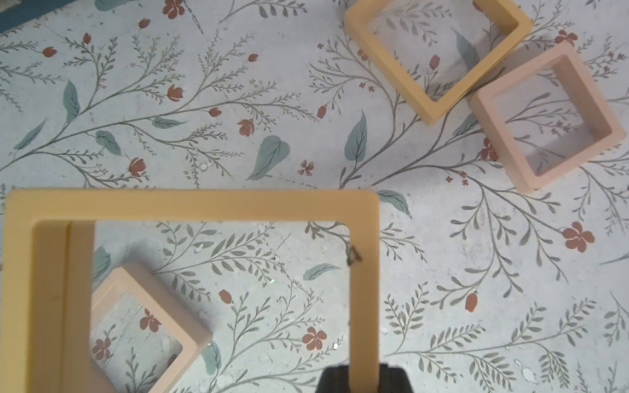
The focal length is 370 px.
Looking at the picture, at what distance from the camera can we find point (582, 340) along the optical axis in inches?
8.67

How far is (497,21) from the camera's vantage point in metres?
0.240

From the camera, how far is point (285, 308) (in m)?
0.259

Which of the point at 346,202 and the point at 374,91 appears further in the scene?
the point at 374,91

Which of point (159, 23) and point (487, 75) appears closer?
point (487, 75)

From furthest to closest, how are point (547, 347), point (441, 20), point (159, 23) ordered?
point (159, 23), point (441, 20), point (547, 347)

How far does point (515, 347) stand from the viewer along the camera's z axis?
0.227 m

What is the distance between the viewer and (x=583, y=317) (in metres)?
0.221

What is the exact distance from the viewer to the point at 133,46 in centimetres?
28.2

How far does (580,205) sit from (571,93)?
0.072m

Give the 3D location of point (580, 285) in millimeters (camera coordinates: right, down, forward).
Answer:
(176, 55, 223)

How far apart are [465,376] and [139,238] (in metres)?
0.237

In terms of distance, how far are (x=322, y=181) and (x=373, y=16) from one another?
117 mm

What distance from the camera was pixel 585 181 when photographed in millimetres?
226

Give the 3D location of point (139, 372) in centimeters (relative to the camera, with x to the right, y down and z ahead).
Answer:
(-11.2, 10.7, 26.3)

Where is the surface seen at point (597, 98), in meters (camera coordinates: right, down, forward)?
(0.183, -0.059, 0.212)

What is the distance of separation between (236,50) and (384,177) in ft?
0.448

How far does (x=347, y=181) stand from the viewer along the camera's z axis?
25.2cm

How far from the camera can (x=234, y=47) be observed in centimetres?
27.2

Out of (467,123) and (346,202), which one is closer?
(346,202)

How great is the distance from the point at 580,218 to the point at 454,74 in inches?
4.94

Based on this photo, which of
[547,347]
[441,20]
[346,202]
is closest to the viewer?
[346,202]

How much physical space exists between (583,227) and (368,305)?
21.2cm
